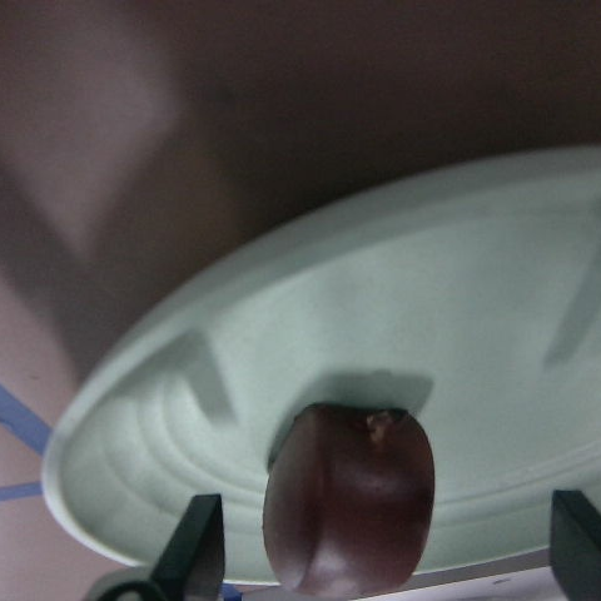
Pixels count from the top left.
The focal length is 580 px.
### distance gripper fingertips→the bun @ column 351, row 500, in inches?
1.1

